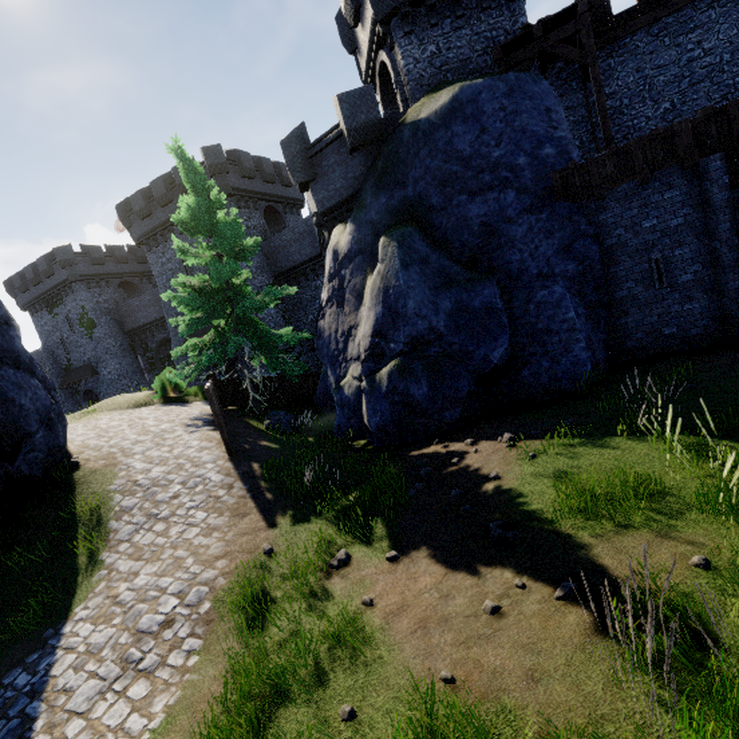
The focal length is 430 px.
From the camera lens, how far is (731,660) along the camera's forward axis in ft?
11.3

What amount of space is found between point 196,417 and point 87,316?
1280 inches

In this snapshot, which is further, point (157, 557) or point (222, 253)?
point (222, 253)

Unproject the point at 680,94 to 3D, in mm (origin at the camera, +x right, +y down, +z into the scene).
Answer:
(11319, -10023, 16691)

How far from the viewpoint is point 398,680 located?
176 inches

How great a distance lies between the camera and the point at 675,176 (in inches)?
461

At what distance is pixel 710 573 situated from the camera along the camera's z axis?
4365 millimetres

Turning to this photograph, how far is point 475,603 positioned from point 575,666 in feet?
4.38

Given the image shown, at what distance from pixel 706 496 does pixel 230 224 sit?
15202 millimetres

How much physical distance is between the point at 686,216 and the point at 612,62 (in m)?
9.41

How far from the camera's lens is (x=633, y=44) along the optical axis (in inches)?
664

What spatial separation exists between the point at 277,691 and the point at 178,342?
3386 cm

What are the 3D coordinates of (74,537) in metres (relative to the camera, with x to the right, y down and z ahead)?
(-6.71, 3.82, 9.25)

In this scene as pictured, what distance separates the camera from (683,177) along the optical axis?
11.6 m

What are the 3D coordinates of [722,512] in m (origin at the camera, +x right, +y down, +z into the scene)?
(4.33, 1.77, 5.46)

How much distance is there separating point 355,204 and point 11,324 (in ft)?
38.7

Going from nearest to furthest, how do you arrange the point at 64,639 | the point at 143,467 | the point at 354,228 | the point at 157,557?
the point at 64,639
the point at 157,557
the point at 143,467
the point at 354,228

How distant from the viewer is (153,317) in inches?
1582

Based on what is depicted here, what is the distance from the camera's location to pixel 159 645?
5.88 metres

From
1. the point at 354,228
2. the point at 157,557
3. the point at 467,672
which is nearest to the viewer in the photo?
the point at 467,672

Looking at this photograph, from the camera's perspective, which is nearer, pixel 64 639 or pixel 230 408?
pixel 64 639

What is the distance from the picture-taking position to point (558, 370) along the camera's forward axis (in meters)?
11.8

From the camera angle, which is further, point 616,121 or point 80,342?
point 80,342
